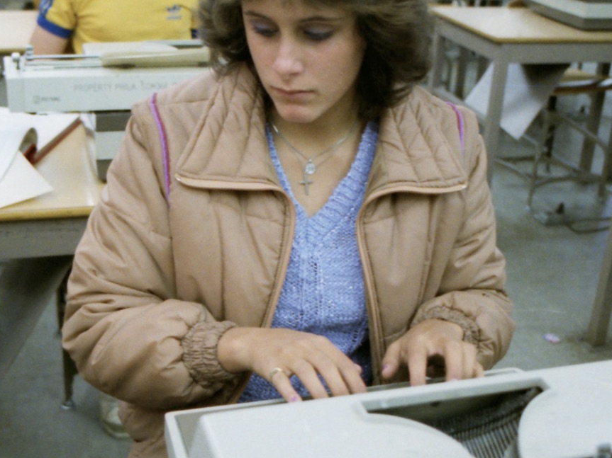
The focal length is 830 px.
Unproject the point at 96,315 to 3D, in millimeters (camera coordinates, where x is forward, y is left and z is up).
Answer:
(1095, 280, -115)

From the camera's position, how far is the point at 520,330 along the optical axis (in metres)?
2.71

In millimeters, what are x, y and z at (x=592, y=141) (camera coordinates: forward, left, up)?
(3644, -1224, 375)

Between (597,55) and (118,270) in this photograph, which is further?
(597,55)

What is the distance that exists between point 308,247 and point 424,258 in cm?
16

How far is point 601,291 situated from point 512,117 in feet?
3.11

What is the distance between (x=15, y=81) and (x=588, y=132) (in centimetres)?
259

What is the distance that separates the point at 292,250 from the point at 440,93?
9.27 feet

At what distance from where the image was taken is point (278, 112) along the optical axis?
3.82 ft

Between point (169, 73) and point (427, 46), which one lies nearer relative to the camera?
point (427, 46)

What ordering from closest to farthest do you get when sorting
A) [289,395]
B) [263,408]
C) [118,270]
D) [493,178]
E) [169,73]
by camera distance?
[263,408] → [289,395] → [118,270] → [169,73] → [493,178]

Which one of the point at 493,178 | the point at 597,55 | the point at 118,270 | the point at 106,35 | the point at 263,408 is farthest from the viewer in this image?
the point at 493,178

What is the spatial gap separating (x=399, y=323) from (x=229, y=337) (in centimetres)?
29

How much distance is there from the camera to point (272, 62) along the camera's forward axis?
41.9 inches

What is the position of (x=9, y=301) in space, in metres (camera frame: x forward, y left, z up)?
(2.02, 0.73, -0.18)

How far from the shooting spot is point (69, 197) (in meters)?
1.70

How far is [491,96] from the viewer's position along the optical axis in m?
3.26

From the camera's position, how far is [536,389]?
78cm

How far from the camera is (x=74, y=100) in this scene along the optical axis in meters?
1.60

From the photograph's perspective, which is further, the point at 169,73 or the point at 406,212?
the point at 169,73

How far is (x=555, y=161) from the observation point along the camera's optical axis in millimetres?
3797

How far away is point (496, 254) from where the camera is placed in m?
1.27

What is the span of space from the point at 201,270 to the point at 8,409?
133 centimetres
